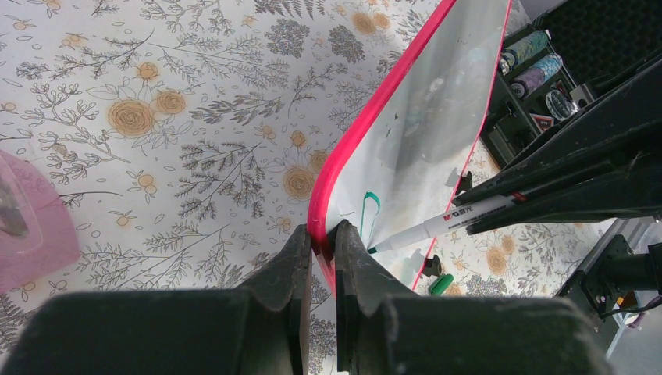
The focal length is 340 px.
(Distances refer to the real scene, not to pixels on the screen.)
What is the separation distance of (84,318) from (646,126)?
6.79 inches

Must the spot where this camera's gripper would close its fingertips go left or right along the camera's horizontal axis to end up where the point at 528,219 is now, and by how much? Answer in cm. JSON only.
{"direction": "right", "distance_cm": 9.4}

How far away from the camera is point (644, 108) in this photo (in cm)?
12.4

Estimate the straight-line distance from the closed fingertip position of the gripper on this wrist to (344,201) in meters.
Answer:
0.019

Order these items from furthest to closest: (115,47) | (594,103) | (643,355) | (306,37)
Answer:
(643,355)
(306,37)
(115,47)
(594,103)

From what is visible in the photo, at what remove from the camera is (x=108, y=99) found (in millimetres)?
322

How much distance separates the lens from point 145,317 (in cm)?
3.2

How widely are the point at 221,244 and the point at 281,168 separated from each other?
0.354ft

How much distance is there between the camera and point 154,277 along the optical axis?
0.979 feet

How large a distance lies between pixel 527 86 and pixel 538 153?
50.1cm

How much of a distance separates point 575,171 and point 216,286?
0.296 m

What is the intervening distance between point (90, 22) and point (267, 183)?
238 mm

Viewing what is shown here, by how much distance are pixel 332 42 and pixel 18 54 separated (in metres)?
0.342

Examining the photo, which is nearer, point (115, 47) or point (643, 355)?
point (115, 47)

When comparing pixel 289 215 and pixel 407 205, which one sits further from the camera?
pixel 289 215

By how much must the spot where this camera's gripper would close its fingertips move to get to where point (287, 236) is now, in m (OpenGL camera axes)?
(-0.047, -0.030, -0.216)

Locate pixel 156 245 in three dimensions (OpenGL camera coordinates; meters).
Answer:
(-0.162, -0.050, -0.306)

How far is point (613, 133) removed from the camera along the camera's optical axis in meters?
0.131

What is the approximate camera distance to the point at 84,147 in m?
0.301

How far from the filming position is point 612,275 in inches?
23.64

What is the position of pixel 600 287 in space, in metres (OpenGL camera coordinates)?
(0.472, -0.169, -0.584)

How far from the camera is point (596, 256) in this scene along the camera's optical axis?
1.998ft

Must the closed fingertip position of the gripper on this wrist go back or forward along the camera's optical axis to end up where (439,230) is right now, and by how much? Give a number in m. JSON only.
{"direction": "forward", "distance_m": 0.025}

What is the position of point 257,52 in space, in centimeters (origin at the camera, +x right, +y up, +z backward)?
(-9.3, 17.0, -41.1)

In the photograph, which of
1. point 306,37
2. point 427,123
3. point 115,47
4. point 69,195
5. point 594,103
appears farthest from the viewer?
point 306,37

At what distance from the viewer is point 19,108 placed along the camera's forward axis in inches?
11.31
